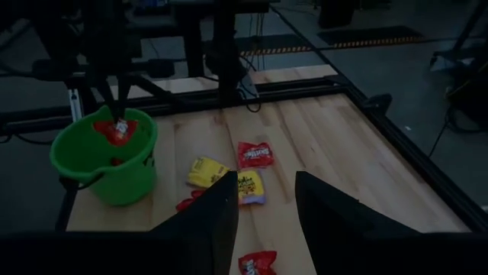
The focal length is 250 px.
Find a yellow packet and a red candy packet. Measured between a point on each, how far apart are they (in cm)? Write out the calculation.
Yellow packet: at (207, 171), depth ≈ 52.1 cm
Red candy packet: at (255, 263), depth ≈ 38.6 cm
Difference across the image ≈ 15.7 cm
Depth difference = 52.1 - 38.6 = 13.5 cm
Straight-line distance = √(difference across the image² + depth difference²) = √(15.7² + 13.5²) = 20.7 cm
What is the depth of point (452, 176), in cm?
163.9
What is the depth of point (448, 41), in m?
3.315
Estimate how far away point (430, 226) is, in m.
0.460
